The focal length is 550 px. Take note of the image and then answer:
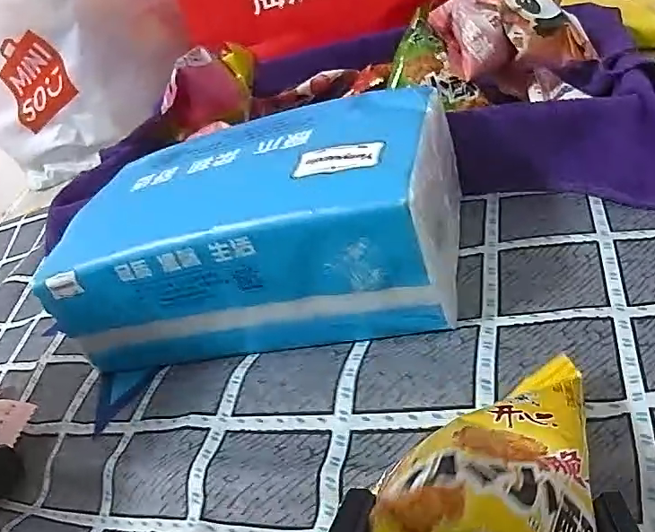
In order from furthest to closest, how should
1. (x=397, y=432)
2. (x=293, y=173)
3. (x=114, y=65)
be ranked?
(x=114, y=65)
(x=293, y=173)
(x=397, y=432)

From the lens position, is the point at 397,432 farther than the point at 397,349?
No

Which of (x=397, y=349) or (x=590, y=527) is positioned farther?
(x=397, y=349)

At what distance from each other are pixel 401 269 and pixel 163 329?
0.094 meters

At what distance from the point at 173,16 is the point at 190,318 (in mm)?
408

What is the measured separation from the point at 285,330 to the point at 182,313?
0.124ft

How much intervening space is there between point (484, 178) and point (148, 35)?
1.262 feet

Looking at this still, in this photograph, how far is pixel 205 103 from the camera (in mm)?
348

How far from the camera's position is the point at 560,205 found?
0.206 meters

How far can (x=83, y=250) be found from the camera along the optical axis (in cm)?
19.3

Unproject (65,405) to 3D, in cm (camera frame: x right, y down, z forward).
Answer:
(-11.8, 5.3, 21.9)

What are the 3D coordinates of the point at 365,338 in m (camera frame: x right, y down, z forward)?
(0.012, 0.024, 0.179)

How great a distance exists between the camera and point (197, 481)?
0.521 feet

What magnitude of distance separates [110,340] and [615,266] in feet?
0.624

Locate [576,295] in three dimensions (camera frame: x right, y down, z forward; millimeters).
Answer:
(80, 8, 165)

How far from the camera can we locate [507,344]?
159 millimetres

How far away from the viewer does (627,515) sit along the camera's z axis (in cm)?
8.6

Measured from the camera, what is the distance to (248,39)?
1.481 feet

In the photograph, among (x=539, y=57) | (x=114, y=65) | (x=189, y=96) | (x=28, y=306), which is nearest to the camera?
(x=539, y=57)

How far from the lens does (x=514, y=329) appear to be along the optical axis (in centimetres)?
16.3

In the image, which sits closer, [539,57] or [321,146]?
[321,146]

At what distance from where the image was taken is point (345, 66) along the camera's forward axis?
413 mm

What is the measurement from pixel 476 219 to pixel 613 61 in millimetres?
110
